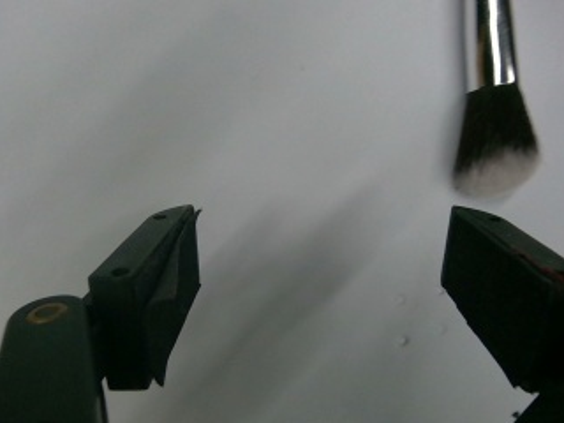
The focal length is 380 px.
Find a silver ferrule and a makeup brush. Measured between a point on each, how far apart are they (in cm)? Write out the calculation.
Silver ferrule: pixel (489, 29), depth ~ 13.2 cm
Makeup brush: pixel (496, 154), depth ~ 13.6 cm
Gap across the image ~ 4.3 cm
Depth gap = 13.6 - 13.2 = 0.4 cm
Straight-line distance = sqrt(gap across the image**2 + depth gap**2) = sqrt(4.3**2 + 0.4**2) = 4.3 cm
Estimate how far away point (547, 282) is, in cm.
6.6
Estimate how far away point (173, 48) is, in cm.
12.3
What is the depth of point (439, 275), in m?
0.138
